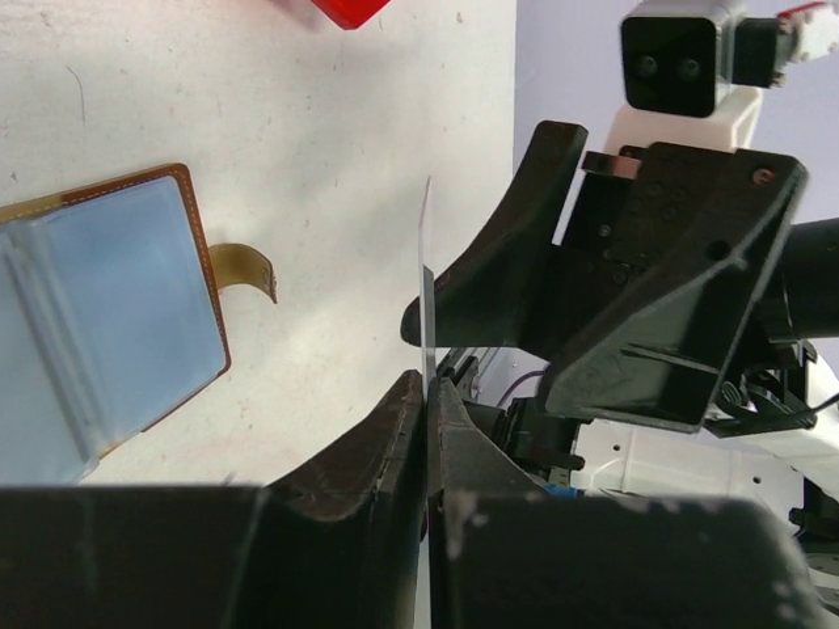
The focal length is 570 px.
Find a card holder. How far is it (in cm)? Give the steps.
Location: (62, 330)
Endpoints: (27, 203), (99, 457)
Size in the image = sqrt((99 - 27)^2 + (457 - 203)^2) = 264 px
True size: about 10.1 cm
Depth = focal length * true size / size in the image = 570 * 10.1 / 264 = 21.8 cm
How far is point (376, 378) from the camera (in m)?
0.46
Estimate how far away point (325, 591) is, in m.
0.05
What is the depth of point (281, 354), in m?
0.33
